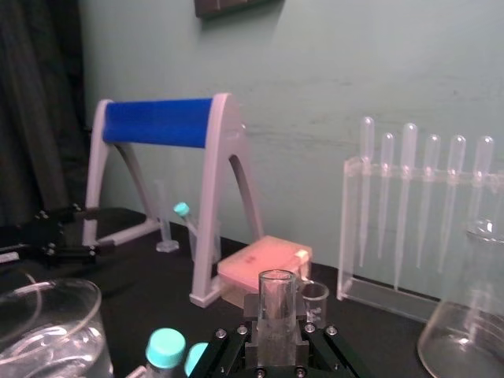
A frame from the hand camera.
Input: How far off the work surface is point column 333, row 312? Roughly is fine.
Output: around 0 millimeters
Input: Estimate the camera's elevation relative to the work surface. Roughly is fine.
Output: around 261 millimeters
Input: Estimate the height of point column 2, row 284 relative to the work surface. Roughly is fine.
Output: around 0 millimeters
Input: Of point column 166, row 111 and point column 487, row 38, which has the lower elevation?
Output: point column 166, row 111
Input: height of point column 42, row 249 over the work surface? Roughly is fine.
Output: around 109 millimeters
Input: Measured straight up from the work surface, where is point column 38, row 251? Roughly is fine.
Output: around 106 millimeters
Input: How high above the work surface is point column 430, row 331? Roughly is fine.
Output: around 29 millimeters
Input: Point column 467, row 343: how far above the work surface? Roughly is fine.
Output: around 20 millimeters
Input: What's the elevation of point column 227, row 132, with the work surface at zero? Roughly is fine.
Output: around 224 millimeters
